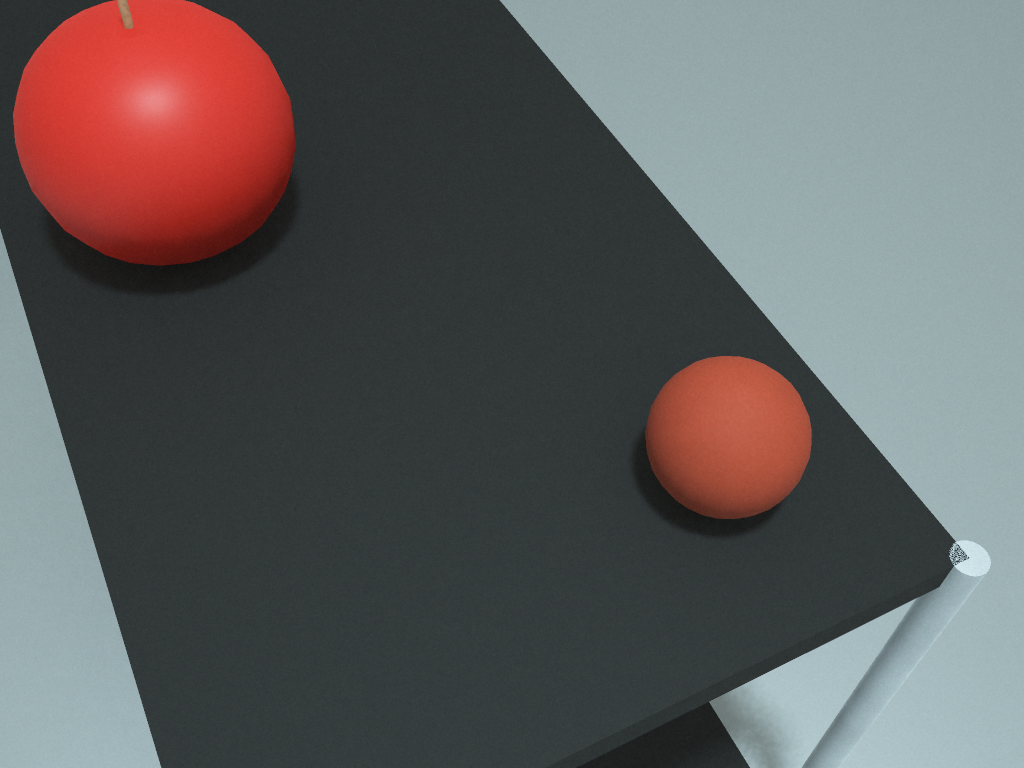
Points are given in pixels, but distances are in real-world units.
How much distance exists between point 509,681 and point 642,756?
227 mm

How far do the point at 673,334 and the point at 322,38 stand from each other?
181 millimetres

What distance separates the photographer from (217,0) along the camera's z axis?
0.412 meters

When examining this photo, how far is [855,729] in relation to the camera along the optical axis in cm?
34.9

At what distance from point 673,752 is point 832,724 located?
0.108 meters

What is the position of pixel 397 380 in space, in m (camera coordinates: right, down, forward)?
(-0.032, -0.001, 0.302)

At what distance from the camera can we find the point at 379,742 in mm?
239

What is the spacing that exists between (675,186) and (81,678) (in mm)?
437

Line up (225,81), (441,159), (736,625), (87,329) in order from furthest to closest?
(441,159) > (87,329) > (225,81) > (736,625)

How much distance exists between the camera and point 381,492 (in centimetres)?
27.9

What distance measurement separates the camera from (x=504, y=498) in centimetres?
27.9

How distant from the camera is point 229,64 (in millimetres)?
287

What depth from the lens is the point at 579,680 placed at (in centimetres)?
24.9

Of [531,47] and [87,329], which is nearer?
[87,329]

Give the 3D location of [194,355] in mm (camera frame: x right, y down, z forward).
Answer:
(-88, -8, 305)

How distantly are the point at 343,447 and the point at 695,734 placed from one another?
0.809 ft

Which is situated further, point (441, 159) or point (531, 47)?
point (531, 47)

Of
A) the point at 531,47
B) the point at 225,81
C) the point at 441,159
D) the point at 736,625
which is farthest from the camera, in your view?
the point at 531,47

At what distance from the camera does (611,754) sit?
452 mm

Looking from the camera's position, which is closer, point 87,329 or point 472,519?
point 472,519

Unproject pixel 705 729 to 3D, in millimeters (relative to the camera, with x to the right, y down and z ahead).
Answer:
(81, 145, 460)

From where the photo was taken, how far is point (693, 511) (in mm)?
278

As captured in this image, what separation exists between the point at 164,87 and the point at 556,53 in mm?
531
